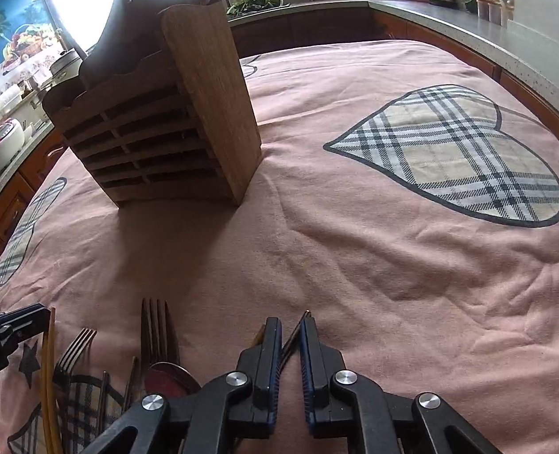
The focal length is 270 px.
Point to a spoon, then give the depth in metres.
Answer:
(170,379), 0.108 metres

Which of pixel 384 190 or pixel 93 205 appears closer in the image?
pixel 384 190

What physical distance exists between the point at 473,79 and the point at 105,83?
38.5cm

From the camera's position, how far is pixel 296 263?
0.478 feet

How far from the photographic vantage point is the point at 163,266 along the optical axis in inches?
6.63

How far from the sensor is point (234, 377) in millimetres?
75

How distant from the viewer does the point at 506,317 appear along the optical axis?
0.302 ft

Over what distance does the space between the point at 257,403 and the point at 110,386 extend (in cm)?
11.7

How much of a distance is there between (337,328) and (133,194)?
0.20m

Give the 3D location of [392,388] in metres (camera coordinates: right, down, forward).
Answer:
(0.046, 0.064, 0.089)

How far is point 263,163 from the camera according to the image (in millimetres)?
213

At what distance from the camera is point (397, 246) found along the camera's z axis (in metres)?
0.14

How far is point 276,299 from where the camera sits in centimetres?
13.4

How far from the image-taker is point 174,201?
0.685 ft

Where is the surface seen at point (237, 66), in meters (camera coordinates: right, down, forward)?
(-0.029, -0.112, 0.164)

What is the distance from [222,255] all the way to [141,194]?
10.7 centimetres

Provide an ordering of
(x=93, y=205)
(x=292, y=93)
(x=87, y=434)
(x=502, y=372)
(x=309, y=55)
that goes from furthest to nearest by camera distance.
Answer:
(x=309, y=55) > (x=292, y=93) > (x=93, y=205) > (x=87, y=434) > (x=502, y=372)

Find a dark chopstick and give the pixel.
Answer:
(294, 335)

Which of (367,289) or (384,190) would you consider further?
(384,190)
